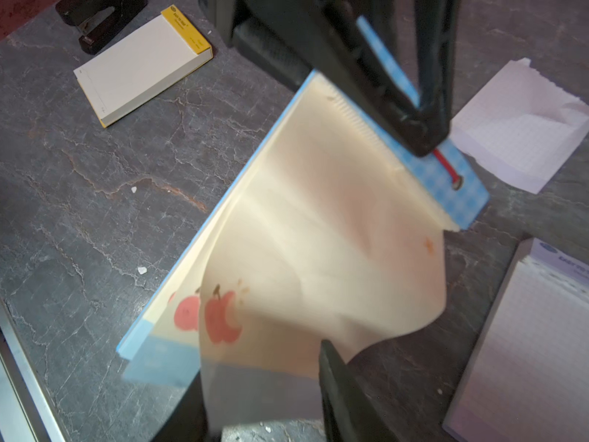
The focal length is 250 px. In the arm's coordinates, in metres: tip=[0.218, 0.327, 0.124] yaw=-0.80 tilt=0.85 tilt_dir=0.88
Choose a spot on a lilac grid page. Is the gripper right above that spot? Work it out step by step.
Lilac grid page: at (547, 381)
Spot straight below the gripper: (286, 339)
Offset right in the image: about 0.178 m
Offset up in the image: about -0.021 m
Image right, in the arm's axes = (cos(yaw), sin(yaw)) = (cos(-0.80), sin(-0.80)) = (0.697, -0.717)
Image up, in the arm's axes = (-sin(yaw), cos(yaw)) = (0.717, 0.697)
Move = offset right * image right + offset up * image up = 0.178 * (0.697, -0.717) + (-0.021) * (0.717, 0.697) = (0.109, -0.142) m
Goal = tip + move = (0.218, 0.327) + (0.109, -0.142) = (0.327, 0.185) m
Distance to move = sqrt(0.109^2 + (-0.142)^2) = 0.179 m
Lined up (within 0.02 m)? 0.179 >= 0.02, so no
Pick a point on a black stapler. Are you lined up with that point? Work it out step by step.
Black stapler: at (100, 17)
Spot straight below the gripper: (286, 339)
Offset right in the image: about -0.236 m
Offset up in the image: about 0.354 m
Image right, in the arm's axes = (cos(yaw), sin(yaw)) = (cos(-0.80), sin(-0.80)) = (0.697, -0.717)
Image up, in the arm's axes = (-sin(yaw), cos(yaw)) = (0.717, 0.697)
Move = offset right * image right + offset up * image up = -0.236 * (0.697, -0.717) + 0.354 * (0.717, 0.697) = (0.089, 0.416) m
Goal = tip + move = (0.218, 0.327) + (0.089, 0.416) = (0.307, 0.743) m
Distance to move = sqrt(0.089^2 + 0.416^2) = 0.425 m
Lined up (within 0.02 m)? 0.425 >= 0.02, so no
